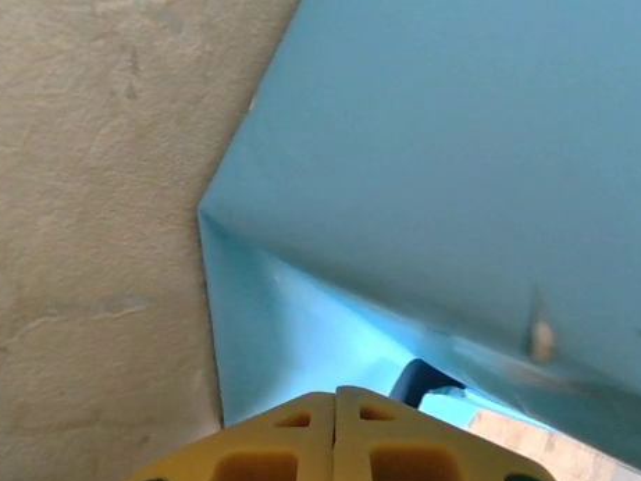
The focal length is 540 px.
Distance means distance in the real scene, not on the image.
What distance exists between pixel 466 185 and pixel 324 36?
0.106 feet

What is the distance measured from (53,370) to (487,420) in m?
0.178

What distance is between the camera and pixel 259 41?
84 millimetres

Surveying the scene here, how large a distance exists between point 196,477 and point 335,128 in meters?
0.047

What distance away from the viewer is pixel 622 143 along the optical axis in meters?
0.053

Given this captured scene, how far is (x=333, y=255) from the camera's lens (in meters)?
0.067

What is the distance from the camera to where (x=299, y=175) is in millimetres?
72

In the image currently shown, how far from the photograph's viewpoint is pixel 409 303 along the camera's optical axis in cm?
6.2

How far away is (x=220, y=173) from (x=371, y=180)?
25mm

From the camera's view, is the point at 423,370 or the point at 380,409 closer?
the point at 380,409

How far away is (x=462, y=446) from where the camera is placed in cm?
7.2

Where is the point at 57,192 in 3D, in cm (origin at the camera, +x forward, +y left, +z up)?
(6.7, 3.2, 0.6)

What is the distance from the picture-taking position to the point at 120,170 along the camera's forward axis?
0.072 m

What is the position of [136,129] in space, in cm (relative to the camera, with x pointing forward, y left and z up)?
(7.3, 2.5, 1.5)

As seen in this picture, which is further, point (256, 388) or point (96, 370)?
point (256, 388)

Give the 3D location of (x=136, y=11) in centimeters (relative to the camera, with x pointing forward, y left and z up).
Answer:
(6.9, 2.4, 2.9)

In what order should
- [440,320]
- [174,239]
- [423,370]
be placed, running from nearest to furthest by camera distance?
[440,320]
[174,239]
[423,370]

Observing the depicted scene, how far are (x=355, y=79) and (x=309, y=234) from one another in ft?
0.070

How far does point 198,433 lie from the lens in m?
0.095

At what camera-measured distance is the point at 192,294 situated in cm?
8.7

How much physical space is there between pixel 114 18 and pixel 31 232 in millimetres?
28

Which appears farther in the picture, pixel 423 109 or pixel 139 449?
pixel 139 449

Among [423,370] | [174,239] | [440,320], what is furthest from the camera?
[423,370]
